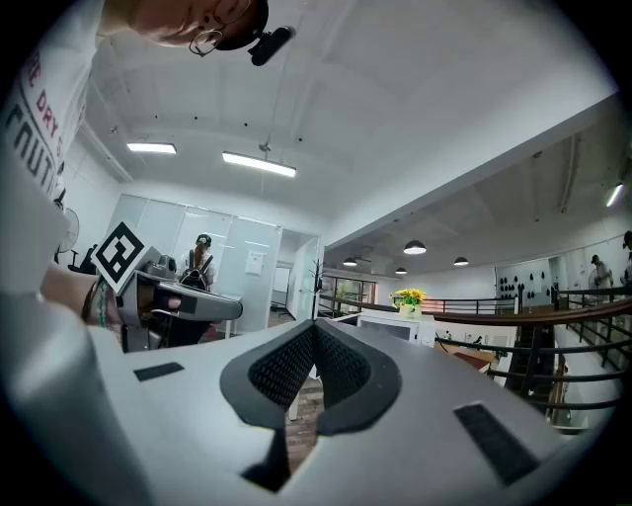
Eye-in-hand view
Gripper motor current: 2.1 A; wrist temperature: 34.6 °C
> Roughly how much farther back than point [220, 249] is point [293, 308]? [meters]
Around 1.47 m
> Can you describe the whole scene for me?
This is a wide fisheye view of a bright, white indoor space with long ceiling lights, glass partitions and a railing overlooking a lower area. A person with glasses leans in at the upper left, and others are visible further back. Grey gripper jaws with dark textured pads fill the foreground.
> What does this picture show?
It shows a fisheye view over a gripper in a white, open workspace with several people, glass partitions and a curved railing.
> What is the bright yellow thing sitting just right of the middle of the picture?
It's a bunch of yellow flowers in a pot or vase.
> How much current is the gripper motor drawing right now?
The gripper motor is drawing 2.1 A.
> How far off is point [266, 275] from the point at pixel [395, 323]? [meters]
Around 2.70 m
